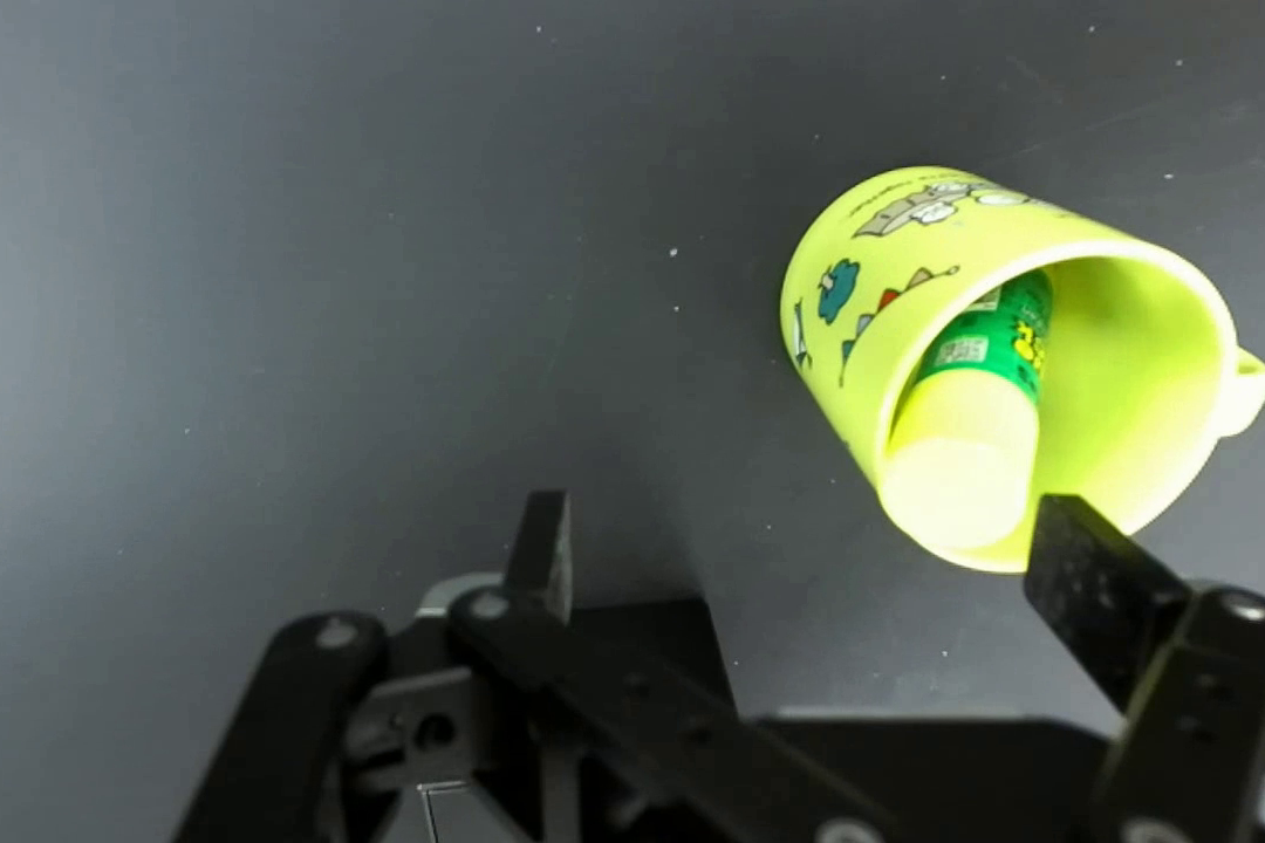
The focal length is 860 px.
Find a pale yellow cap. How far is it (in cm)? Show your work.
Position in the image: (959, 458)
Endpoints: (945, 546), (972, 369)
Size in pixels = √((972 − 945)² + (546 − 369)²) = 179 px
Real size ≈ 4.1 cm
Distance from the camera = focal length × real size ÷ size in pixels = 860 × 4.1 ÷ 179 = 19.7 cm
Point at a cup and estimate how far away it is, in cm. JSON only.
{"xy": [928, 235], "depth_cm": 21.2}
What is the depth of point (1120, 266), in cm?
21.0
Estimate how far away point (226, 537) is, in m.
0.301
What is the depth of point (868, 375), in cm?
20.7
